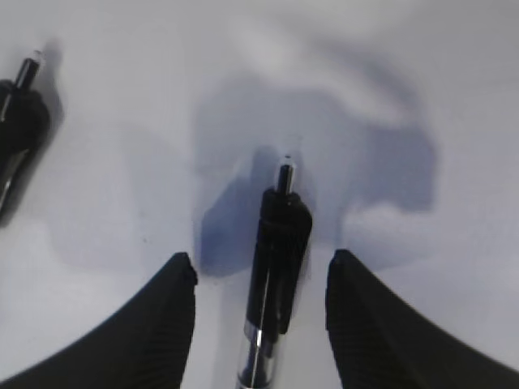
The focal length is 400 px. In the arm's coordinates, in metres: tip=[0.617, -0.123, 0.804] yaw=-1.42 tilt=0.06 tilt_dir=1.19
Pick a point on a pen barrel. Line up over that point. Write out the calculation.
Pen barrel: at (276, 268)
Where the gripper would land: (257, 262)
Error right in the picture ≈ 0.006 m
Error up in the picture ≈ -0.002 m
Picture right, in the arm's axes = (cos(yaw), sin(yaw)) = (cos(-1.42), sin(-1.42)) = (0.150, -0.989)
Picture up, in the arm's axes = (-sin(yaw), cos(yaw)) = (0.989, 0.150)
Move = error right × picture right + error up × picture up = 0.006 × (0.150, -0.989) + (-0.002) × (0.989, 0.150) = (-0.001, -0.006) m
New position = tip + move = (0.617, -0.123) + (-0.001, -0.006) = (0.616, -0.129) m
Distance to move = √((-0.001)² + (-0.006)²) = 0.006 m
Lined up to begin with (within 0.02 m)? 0.006 < 0.02, so yes
